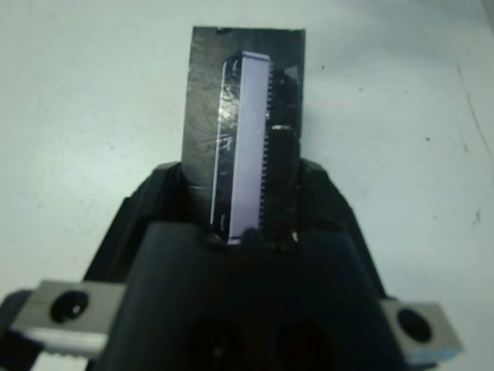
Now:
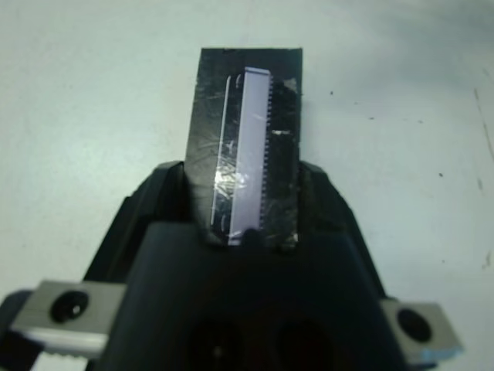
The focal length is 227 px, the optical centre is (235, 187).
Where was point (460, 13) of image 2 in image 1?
out of view
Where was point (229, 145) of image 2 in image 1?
moved
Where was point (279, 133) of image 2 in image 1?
moved
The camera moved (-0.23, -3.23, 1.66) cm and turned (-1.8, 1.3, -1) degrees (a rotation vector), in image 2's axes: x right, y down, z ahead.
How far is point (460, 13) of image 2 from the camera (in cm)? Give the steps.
Match in image 1: out of view, so can't triangulate
Estimated depth ~ 17.5 cm
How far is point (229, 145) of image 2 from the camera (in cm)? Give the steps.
Match in image 1: it moved, so can't triangulate
Estimated depth ~ 9.9 cm
